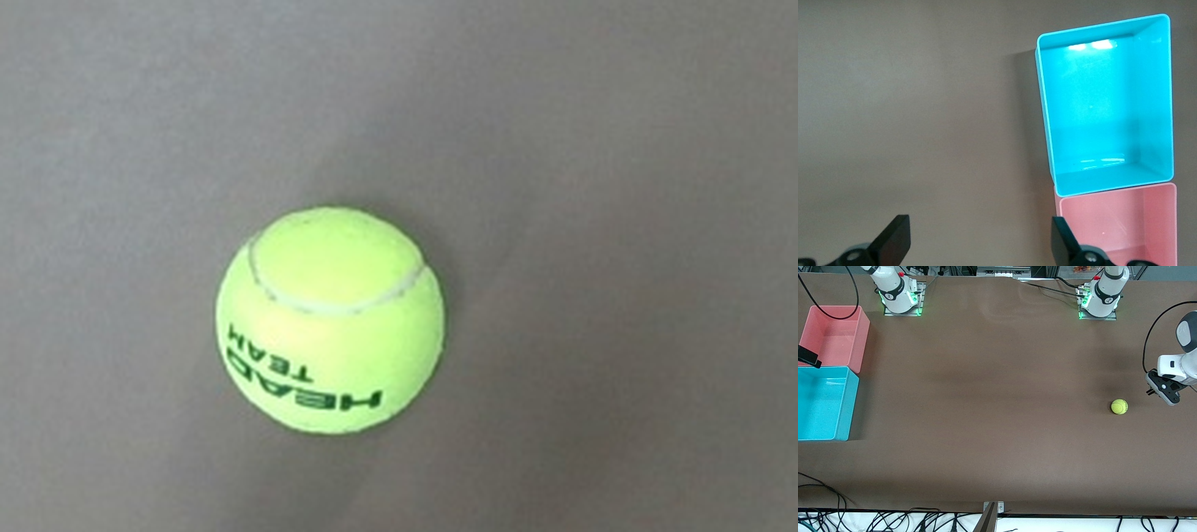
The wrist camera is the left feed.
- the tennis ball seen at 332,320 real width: 2.5 inches.
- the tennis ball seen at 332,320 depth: 11.3 inches.
